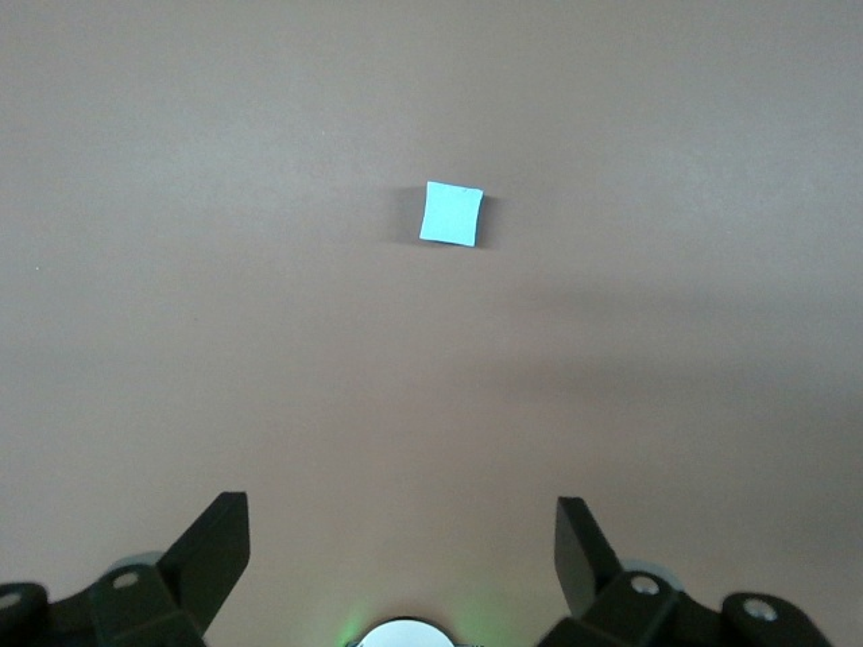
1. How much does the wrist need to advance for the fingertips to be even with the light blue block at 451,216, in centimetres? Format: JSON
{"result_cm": 39.0}
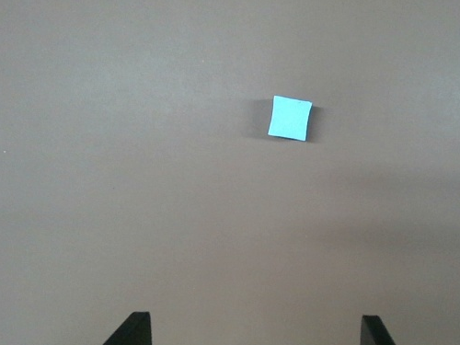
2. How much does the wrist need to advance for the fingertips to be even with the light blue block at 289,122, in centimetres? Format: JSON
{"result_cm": 38.8}
